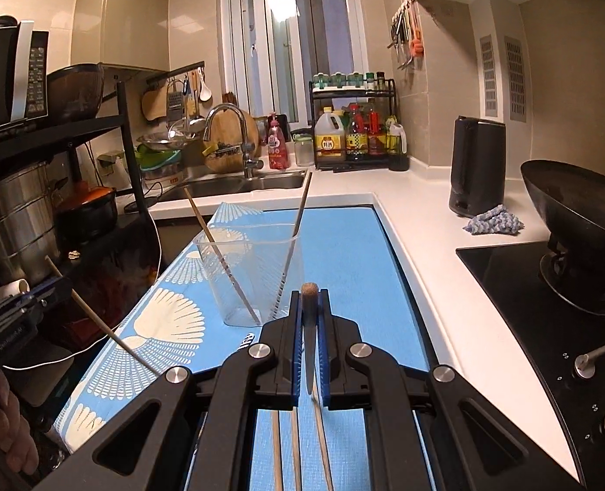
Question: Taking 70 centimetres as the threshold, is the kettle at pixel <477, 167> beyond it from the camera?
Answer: Nope.

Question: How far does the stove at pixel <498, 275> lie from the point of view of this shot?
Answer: Relative to the camera, the stove at pixel <498, 275> sits at a depth of 35.3 centimetres.

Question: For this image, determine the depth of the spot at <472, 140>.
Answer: The z-distance from the camera to the spot at <472, 140> is 48.1 centimetres.

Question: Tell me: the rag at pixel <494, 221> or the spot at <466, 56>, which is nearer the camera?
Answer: Depth-wise, of the rag at pixel <494, 221> and the spot at <466, 56>, the nearer is the rag at pixel <494, 221>.

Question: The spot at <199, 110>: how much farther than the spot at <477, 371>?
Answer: Depth-wise, the spot at <199, 110> exceeds the spot at <477, 371> by 102.1 centimetres.

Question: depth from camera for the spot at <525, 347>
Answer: The camera sees the spot at <525, 347> at a depth of 22.0 centimetres.

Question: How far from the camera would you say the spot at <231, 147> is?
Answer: In camera coordinates, the spot at <231, 147> has a depth of 116.2 centimetres.

